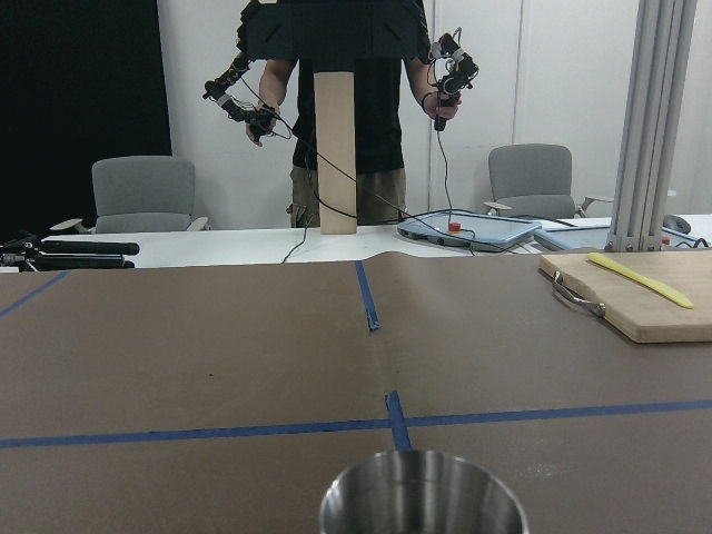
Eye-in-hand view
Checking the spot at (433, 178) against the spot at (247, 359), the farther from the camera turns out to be the spot at (433, 178).
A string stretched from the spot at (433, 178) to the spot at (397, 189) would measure 1.0 m.
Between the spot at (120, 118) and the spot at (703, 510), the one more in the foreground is the spot at (703, 510).
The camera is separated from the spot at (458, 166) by 2.6 m.
